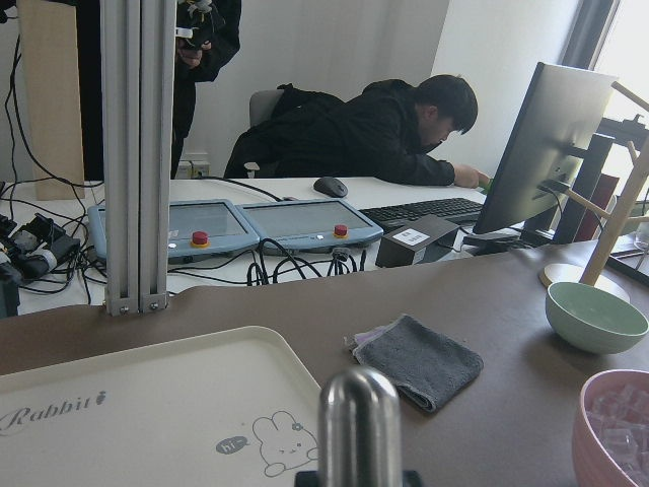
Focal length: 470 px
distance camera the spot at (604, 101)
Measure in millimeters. The distance between the lens and the spot at (604, 101) is 1039 millimeters.
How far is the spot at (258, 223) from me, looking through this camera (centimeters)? The distance between the lens and the spot at (258, 223) is 102.6 centimeters.
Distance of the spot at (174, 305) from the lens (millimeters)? The spot at (174, 305) is at a depth of 581 millimeters.
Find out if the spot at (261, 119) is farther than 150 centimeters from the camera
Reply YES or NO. YES
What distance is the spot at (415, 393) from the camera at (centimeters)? In this image, the depth of the spot at (415, 393) is roughly 50.3 centimeters.
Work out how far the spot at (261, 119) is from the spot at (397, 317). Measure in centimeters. The distance from the spot at (261, 119) to the spot at (397, 317) is 153.5 centimeters.
